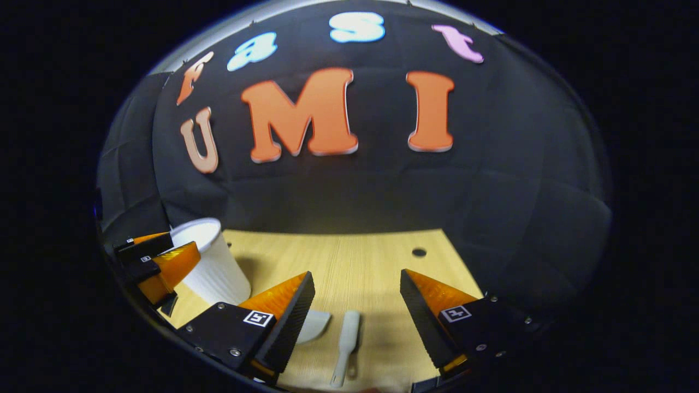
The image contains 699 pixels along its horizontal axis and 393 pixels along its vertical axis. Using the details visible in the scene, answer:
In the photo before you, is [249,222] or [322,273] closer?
[322,273]

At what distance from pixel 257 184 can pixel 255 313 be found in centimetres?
53.3

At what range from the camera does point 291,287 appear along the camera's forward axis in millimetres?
119

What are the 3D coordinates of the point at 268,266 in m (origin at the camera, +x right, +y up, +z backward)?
(-0.233, -0.182, -0.488)

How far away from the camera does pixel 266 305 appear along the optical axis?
9.1 centimetres

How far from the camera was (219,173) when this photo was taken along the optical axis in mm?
500

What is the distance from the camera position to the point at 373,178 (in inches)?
19.30

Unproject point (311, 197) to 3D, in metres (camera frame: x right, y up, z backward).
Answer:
(-0.103, 0.057, -0.542)

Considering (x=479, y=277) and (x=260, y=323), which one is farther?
(x=479, y=277)

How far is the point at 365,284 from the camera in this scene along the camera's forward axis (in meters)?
0.412

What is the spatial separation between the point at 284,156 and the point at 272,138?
0.072 meters

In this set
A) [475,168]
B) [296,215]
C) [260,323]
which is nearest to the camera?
[260,323]

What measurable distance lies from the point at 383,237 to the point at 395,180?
218 mm

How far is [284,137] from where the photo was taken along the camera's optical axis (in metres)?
0.422

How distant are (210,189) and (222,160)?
161 millimetres

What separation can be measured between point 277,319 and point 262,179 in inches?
20.48

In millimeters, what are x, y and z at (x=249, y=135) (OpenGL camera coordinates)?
(-272, 254, -415)

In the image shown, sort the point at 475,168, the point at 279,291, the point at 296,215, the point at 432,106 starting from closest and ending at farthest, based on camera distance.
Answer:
1. the point at 279,291
2. the point at 432,106
3. the point at 475,168
4. the point at 296,215

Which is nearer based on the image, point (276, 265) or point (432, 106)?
point (432, 106)

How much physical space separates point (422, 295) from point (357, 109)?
0.439 meters

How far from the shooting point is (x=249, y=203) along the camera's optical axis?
574 mm

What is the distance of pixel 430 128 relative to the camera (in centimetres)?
37.9

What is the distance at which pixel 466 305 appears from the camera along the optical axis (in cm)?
7.0
